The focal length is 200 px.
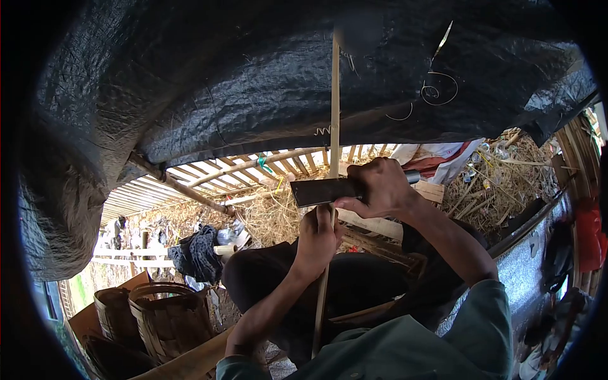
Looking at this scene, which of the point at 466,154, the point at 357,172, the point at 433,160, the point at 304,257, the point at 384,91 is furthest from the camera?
the point at 433,160

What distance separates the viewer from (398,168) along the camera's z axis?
0.29 m

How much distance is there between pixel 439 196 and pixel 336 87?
82.0 centimetres

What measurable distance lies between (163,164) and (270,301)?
2.980 ft

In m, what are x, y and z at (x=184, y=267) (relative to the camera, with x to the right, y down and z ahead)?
(-0.997, 0.600, 1.128)

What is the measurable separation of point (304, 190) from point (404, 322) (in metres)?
0.34

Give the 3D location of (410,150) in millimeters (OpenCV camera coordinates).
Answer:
(534, -215, 1007)

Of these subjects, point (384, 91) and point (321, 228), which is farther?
point (384, 91)

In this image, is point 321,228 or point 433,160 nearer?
point 321,228

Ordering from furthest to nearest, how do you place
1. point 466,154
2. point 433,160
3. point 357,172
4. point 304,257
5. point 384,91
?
point 433,160 > point 466,154 > point 384,91 > point 357,172 > point 304,257

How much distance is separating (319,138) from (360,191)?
1.534 feet

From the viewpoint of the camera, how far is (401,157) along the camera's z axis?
43.01 inches

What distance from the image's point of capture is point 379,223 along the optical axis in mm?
887

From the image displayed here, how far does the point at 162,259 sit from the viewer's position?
4.578ft

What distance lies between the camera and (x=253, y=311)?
267mm

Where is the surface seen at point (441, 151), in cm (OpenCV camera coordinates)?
(65.6, -19.2, 86.6)

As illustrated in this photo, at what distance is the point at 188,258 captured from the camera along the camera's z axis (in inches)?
45.13

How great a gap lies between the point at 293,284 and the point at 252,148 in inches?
24.60

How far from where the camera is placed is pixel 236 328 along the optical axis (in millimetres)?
266

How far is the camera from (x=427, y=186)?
33.77 inches

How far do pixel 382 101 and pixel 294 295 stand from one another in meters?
0.45

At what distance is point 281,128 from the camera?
0.53 meters

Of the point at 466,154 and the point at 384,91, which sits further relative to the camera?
the point at 466,154
